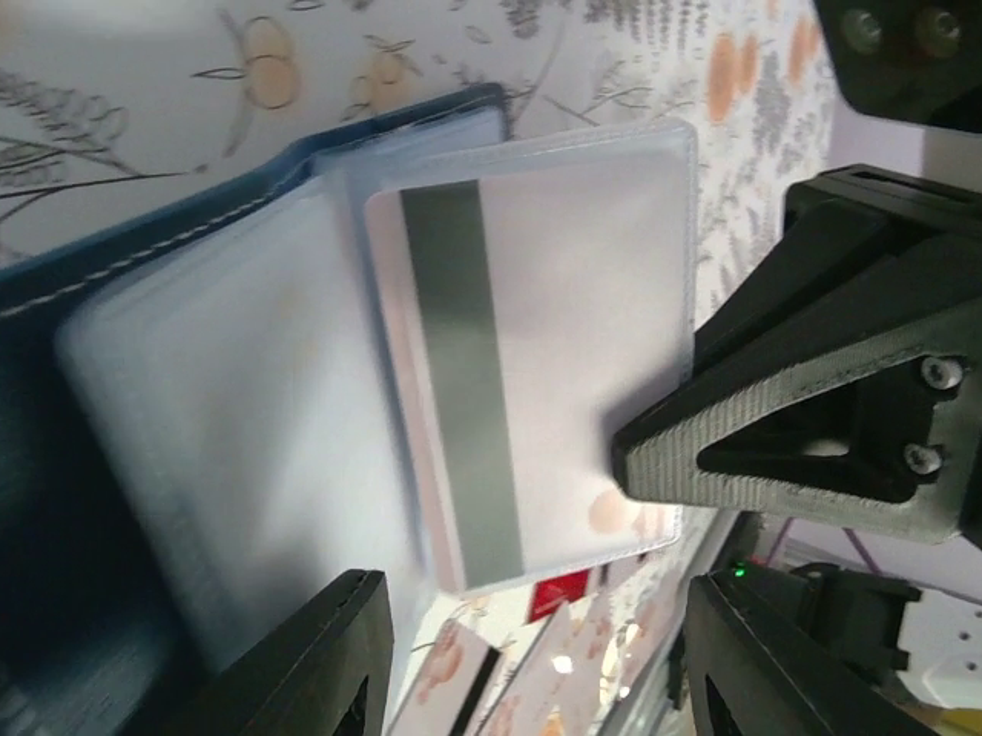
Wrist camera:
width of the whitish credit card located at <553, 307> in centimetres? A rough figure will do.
6 cm
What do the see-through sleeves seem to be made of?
They seem to be made of clear, slightly cloudy plastic.
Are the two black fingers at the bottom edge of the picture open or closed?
They are open, with a wide gap between them.
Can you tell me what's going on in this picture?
A black robotic gripper on the right reaches over a pale card with a dark stripe in a clear sleeve, beside a dark blue stitched holder on a surface with a plant pattern, while two more black fingers show at the bottom.
